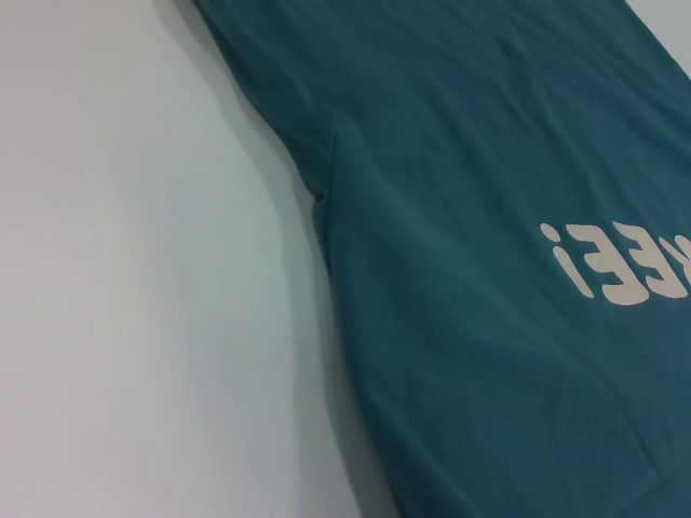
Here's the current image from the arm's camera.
Which is closest to the camera between the surface at [662, 289] and the surface at [241, 177]?
surface at [241, 177]

Is the surface at [542, 365] farther from the camera than the surface at [564, 67], or is it the other way around?
surface at [564, 67]

For the surface at [100, 391] and the surface at [603, 292], which is farther from the camera?
surface at [603, 292]

depth of the surface at [652, 378]
[cm] No need to be exact.
31

Determine the distance from the surface at [241, 177] to the surface at [603, 292]. [cm] No need to be exact.
19

